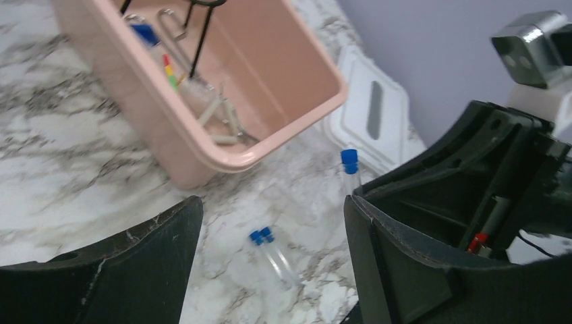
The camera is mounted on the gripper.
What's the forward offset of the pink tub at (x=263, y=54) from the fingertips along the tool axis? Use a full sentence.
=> In the pointing direction, the distance still to close between the jaws and the pink tub is 11.4 in.
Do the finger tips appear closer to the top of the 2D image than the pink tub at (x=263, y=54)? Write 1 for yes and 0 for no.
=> 0.
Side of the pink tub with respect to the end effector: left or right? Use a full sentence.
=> To center on the pink tub, the arm must translate left.
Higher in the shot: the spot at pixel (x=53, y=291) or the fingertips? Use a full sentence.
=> In the shot, the fingertips appear higher than the spot at pixel (x=53, y=291).
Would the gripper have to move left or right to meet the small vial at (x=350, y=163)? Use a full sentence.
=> Relative to the end effector, the small vial at (x=350, y=163) falls on the right.
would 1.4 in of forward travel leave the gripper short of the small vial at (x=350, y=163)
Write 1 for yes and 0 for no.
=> 1
